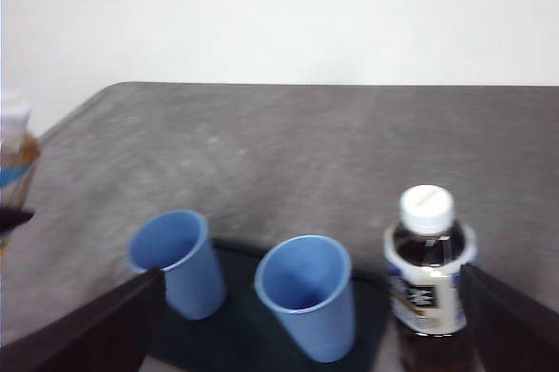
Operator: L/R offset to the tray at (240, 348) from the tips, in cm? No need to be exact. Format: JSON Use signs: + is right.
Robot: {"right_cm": -7}
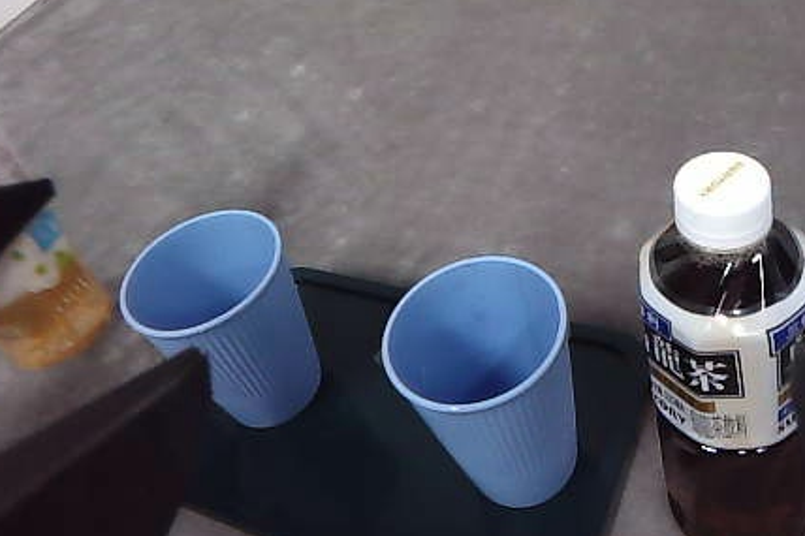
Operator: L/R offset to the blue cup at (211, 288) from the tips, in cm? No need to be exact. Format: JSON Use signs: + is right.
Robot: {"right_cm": -16}
